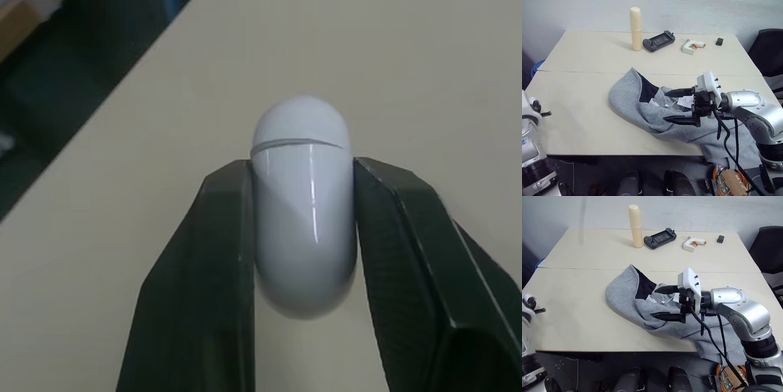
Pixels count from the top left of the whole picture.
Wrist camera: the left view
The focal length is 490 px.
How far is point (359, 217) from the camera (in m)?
0.089
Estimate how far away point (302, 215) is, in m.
0.085
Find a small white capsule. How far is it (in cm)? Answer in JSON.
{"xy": [306, 214], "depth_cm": 8.5}
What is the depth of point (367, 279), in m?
0.085
